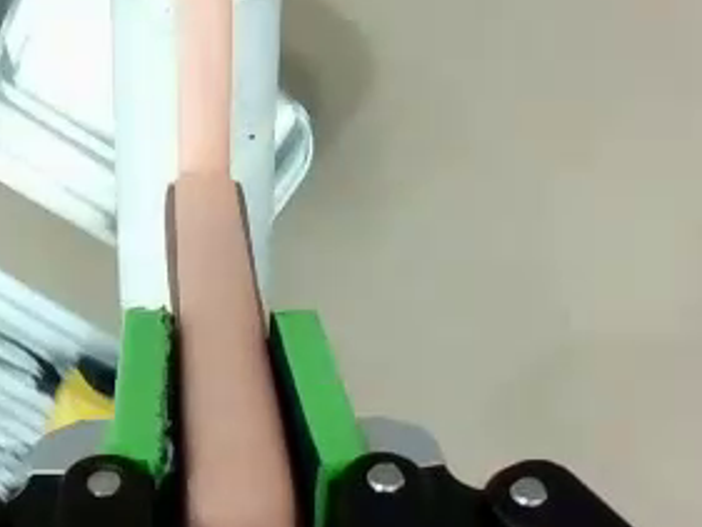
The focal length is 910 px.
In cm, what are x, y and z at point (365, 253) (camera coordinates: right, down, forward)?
(0.9, -0.6, 52.3)

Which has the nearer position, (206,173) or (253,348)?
(253,348)

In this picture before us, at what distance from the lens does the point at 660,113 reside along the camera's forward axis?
17.95 inches

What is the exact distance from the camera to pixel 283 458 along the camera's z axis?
0.415ft

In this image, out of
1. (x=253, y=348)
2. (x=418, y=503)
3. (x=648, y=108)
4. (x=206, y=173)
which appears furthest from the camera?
(x=648, y=108)

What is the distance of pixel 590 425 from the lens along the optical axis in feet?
1.947

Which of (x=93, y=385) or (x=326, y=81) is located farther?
(x=93, y=385)

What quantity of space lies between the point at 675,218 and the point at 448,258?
13.3 cm

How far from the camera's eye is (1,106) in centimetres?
47.1

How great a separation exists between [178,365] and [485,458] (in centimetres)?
50.5

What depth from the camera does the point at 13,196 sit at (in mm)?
519

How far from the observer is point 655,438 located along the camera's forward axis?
598 mm

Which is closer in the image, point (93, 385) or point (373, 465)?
point (373, 465)

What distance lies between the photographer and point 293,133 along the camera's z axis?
0.421m

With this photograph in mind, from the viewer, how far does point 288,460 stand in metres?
0.127

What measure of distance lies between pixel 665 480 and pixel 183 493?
1.888 feet

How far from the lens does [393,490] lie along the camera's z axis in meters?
0.110

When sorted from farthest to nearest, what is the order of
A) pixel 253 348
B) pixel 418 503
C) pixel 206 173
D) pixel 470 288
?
1. pixel 470 288
2. pixel 206 173
3. pixel 253 348
4. pixel 418 503

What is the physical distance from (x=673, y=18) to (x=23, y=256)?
40.6 cm

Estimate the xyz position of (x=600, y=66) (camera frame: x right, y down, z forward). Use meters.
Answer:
(0.129, -0.097, 0.443)

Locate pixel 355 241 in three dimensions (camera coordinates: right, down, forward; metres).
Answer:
(0.003, -0.013, 0.518)

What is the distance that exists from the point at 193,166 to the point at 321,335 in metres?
0.060

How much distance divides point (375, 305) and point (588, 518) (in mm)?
438
